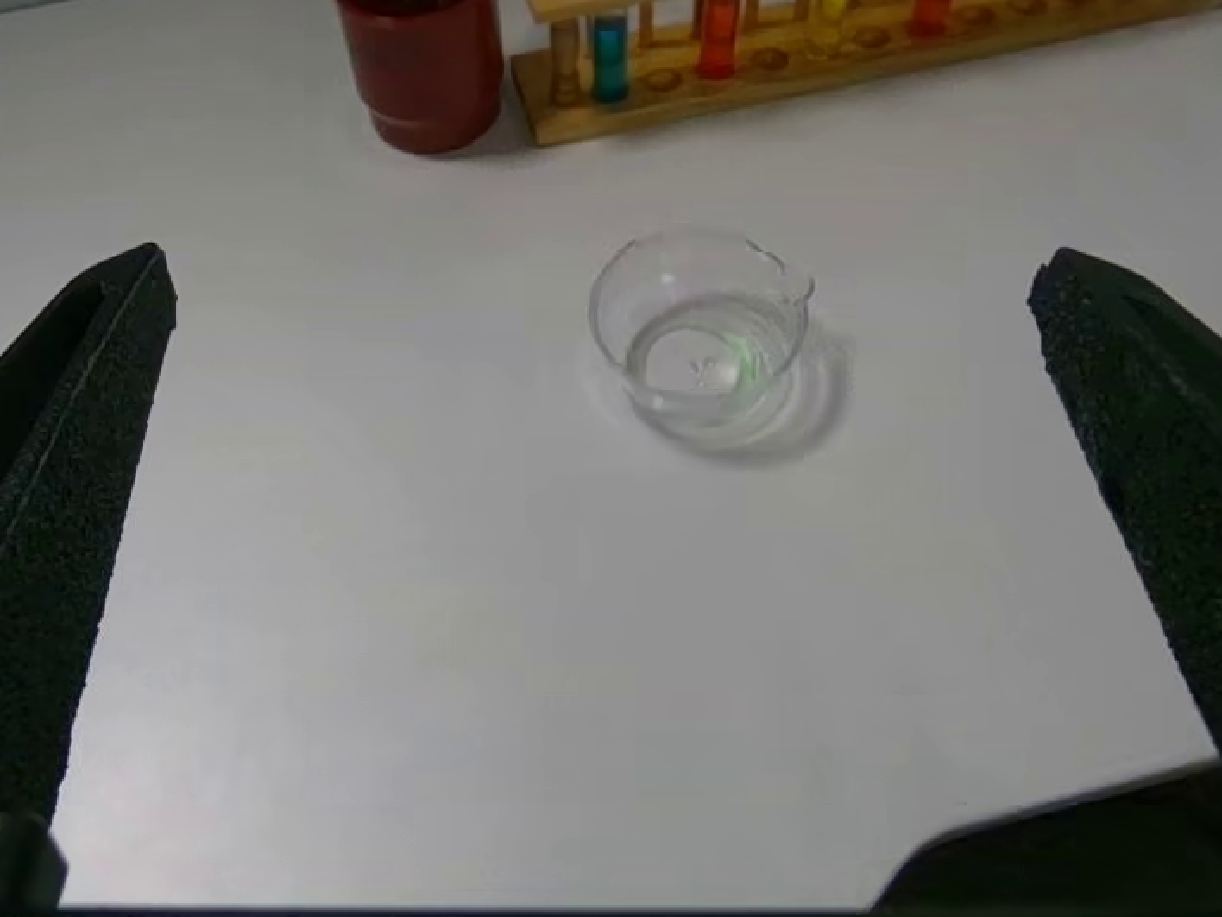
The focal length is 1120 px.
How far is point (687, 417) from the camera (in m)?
0.464
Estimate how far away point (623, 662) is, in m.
0.405
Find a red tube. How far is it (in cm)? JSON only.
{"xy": [720, 16], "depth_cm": 55.1}
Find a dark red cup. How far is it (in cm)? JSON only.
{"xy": [422, 42], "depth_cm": 51.8}
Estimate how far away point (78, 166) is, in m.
0.596
